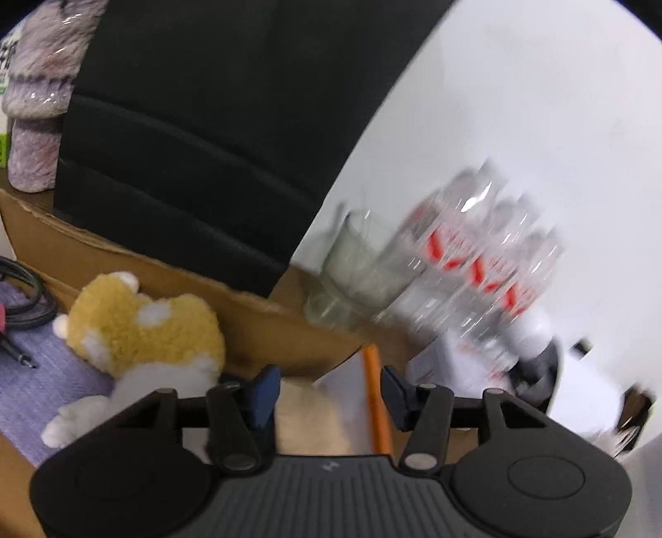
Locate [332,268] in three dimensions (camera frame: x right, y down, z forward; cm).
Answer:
(0.0, -2.7, 28.6)

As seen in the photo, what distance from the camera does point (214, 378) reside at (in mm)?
141

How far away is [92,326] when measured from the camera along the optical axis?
0.130 metres

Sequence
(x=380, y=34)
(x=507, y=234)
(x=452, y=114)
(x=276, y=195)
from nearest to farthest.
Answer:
(x=380, y=34)
(x=276, y=195)
(x=452, y=114)
(x=507, y=234)

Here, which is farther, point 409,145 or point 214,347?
point 409,145

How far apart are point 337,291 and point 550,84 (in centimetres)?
32.9

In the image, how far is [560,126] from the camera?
0.234 m

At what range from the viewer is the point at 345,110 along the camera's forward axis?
165mm

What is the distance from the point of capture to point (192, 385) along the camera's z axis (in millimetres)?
128

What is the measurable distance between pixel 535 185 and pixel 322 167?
0.871 feet

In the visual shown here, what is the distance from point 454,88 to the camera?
0.767 feet

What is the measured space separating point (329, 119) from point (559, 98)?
10.84 inches

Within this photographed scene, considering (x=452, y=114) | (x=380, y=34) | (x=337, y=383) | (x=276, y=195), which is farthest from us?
(x=452, y=114)

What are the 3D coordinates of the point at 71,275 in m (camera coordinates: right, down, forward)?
(-0.182, -0.016, 0.156)

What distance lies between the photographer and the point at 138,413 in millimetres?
70

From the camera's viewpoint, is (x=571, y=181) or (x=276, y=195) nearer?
(x=276, y=195)

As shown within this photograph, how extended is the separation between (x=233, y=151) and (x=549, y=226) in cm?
36.4

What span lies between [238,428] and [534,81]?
376 mm

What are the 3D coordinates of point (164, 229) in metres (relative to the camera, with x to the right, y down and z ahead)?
(-0.139, -0.056, 0.223)

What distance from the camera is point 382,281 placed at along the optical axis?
0.955 feet

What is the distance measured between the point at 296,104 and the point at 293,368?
0.182 metres

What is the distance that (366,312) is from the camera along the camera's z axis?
288mm

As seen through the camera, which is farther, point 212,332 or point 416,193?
point 416,193
